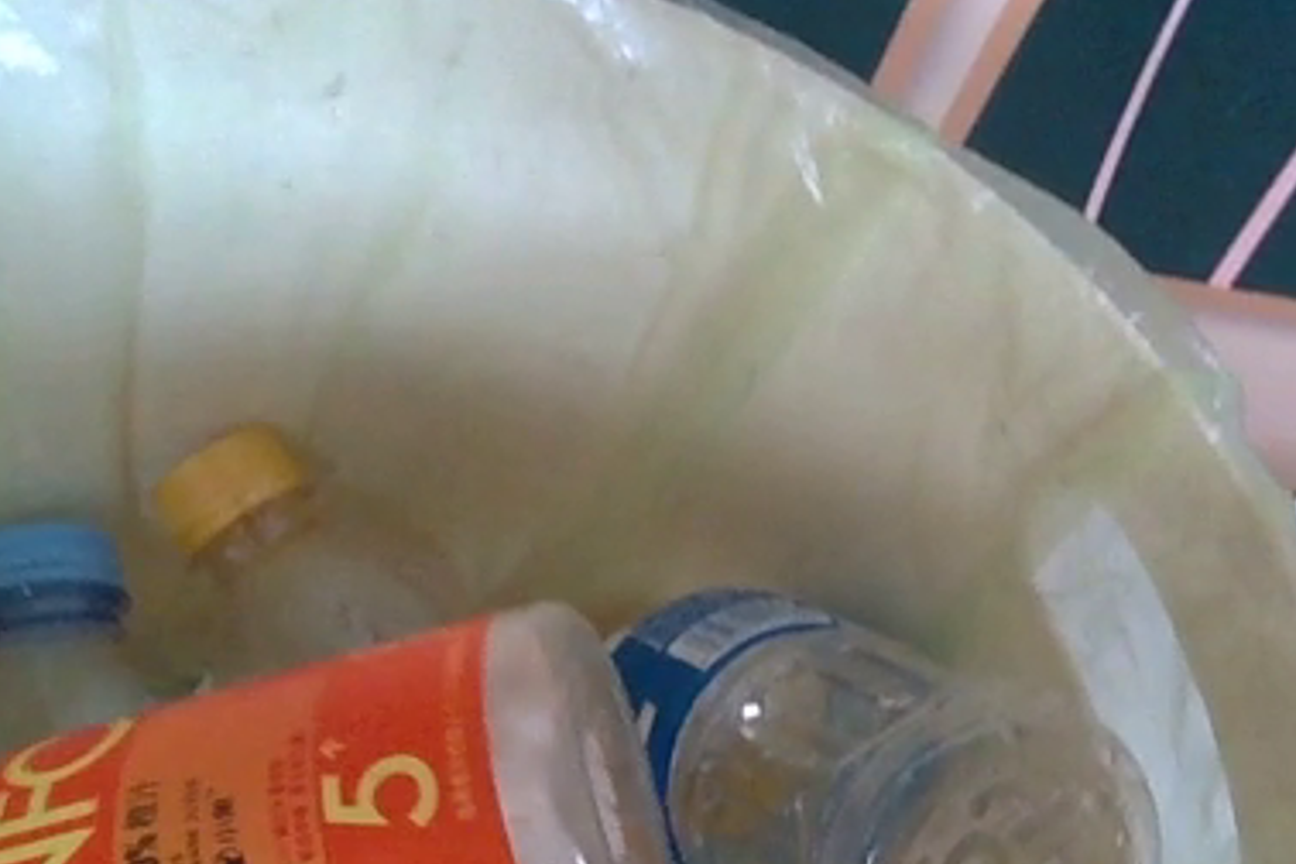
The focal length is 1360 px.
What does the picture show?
Several plastic bottles lie inside a pale, round container lined with clear plastic.
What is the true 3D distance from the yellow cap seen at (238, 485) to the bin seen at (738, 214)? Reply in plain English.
Looks like 0.126 meters.
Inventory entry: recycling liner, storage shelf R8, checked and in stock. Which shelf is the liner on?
Shelf R8
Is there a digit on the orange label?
Yes, a large 5 is printed on it.
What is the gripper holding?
No gripper is visible, so nothing is seen being held.
